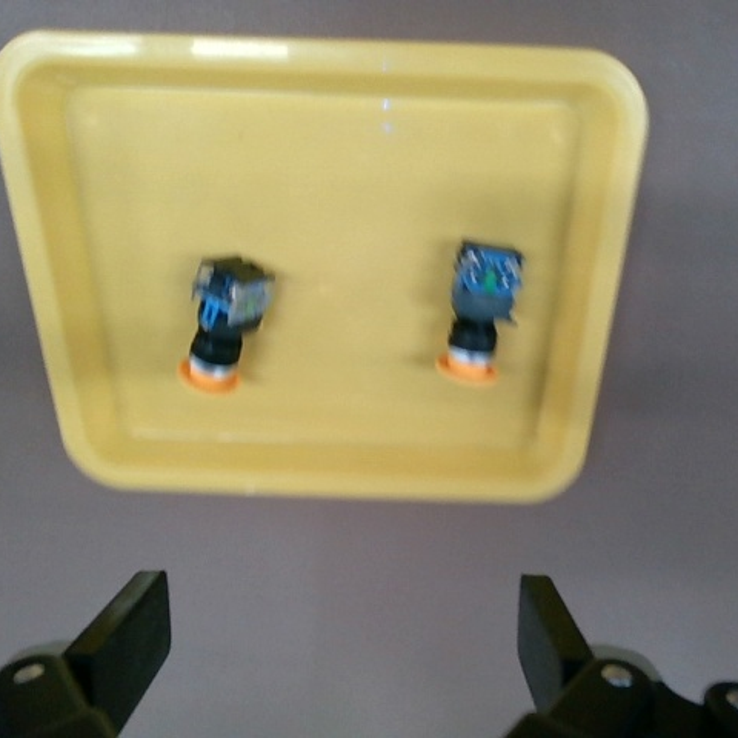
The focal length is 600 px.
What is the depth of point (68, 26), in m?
0.31
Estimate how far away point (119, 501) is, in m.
0.43
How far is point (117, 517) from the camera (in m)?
0.43
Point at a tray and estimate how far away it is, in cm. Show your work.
Location: (340, 185)
Edges: (22, 258), (620, 278)
Span in pixels = √((620 − 22)² + (278 − 258)²) = 598 px
Physical span ≈ 33.8 cm
Depth = focal length × physical span ÷ span in pixels = 600 × 33.8 ÷ 598 = 33.9 cm
